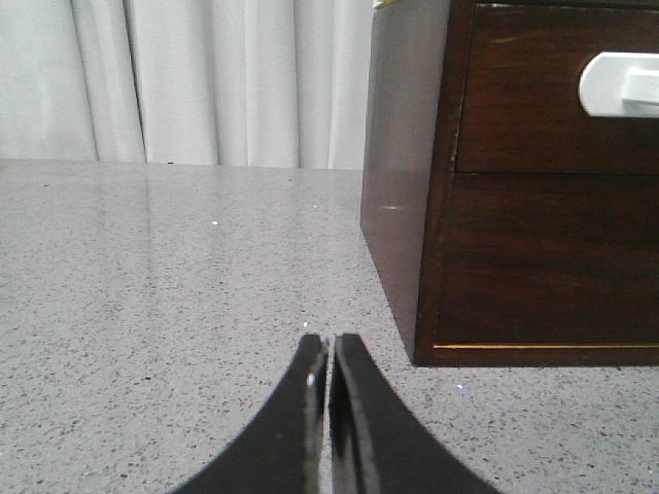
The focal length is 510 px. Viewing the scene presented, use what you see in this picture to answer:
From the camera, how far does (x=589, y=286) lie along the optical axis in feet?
0.936

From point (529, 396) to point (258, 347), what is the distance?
15.6 centimetres

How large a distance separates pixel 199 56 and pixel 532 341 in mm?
582

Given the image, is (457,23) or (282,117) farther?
(282,117)

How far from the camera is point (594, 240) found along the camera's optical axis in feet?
0.905

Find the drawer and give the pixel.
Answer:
(535, 114)

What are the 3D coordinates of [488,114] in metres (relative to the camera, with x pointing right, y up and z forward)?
(0.078, 0.055, 0.250)

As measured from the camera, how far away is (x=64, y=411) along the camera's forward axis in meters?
0.254

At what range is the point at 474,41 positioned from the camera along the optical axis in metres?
0.238

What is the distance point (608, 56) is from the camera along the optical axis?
0.790ft

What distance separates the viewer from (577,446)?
0.243 m

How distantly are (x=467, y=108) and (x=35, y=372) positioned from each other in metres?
0.269

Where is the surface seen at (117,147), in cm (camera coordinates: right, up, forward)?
(-31.1, 11.6, 75.0)

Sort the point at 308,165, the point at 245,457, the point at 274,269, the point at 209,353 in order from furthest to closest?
the point at 308,165 → the point at 274,269 → the point at 209,353 → the point at 245,457

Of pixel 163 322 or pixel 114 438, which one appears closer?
pixel 114 438

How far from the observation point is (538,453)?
0.780ft

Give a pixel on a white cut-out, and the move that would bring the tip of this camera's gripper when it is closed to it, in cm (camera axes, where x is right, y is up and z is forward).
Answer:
(622,84), offset (14.0, 10.1, 12.9)

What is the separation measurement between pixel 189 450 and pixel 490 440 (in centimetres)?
14.0

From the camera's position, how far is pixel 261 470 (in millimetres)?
64
